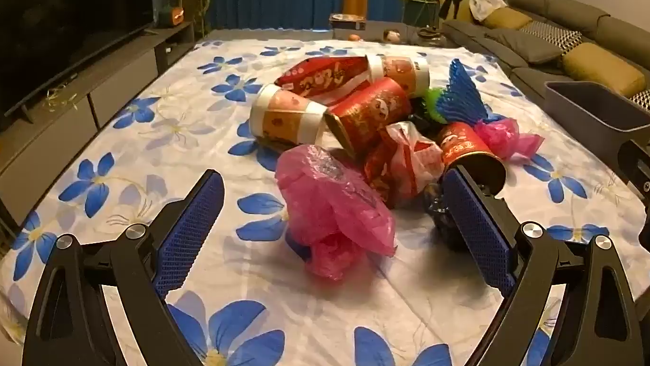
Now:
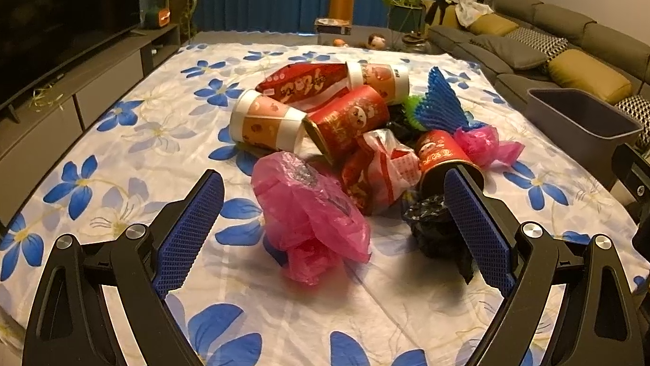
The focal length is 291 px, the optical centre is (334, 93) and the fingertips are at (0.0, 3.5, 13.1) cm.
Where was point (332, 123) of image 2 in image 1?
[354, 116]
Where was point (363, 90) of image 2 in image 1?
[384, 83]
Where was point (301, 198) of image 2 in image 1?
[327, 191]
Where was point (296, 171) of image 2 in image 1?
[322, 163]
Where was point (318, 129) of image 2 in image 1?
[340, 122]
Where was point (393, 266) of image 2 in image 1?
[417, 260]
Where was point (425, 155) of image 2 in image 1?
[448, 147]
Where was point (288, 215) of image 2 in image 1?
[312, 209]
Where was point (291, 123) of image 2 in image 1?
[313, 117]
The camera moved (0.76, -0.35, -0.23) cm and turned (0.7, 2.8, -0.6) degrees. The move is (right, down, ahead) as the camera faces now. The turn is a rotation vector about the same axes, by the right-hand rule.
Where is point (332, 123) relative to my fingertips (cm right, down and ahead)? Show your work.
Same point in image 1: (354, 116)
Lens distortion: small
Corrected for the turn = (354, 116) rotated by (-0.7, -2.8, 0.6) degrees = (340, 120)
Disparity in x = 340 − 332 = 8 px, too small to triangulate
Depth ≈ 30.7 cm
Right of the camera = (x − centre x) × depth / focal length = (332 − 334) × 30.7 / 291 = -0.2 cm
Down from the camera = (y − centre y) × depth / focal length = (123 − 93) × 30.7 / 291 = 3.2 cm
From the fingertips = (right, down, depth) − fingertips = (-0.2, 3.2, 30.7) − (0.0, 3.5, 13.1) = (-0.2, -0.3, 17.6) cm
If I closed now, would that point be between the fingertips? no
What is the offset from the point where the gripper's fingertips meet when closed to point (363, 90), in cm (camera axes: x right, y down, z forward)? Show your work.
Same point in image 1: (384, 83)
Lens distortion: small
Corrected for the turn = (384, 83) rotated by (-0.7, -2.8, 0.6) degrees = (370, 87)
Disparity in x = 370 − 363 = 7 px, too small to triangulate
Depth ≈ 34.4 cm
Right of the camera = (x − centre x) × depth / focal length = (363 − 334) × 34.4 / 291 = 3.4 cm
Down from the camera = (y − centre y) × depth / focal length = (90 − 93) × 34.4 / 291 = -0.4 cm
From the fingertips = (right, down, depth) − fingertips = (3.4, -0.4, 34.4) − (0.0, 3.5, 13.1) = (3.4, -3.9, 21.3) cm
If I closed now, would that point be between the fingertips? no
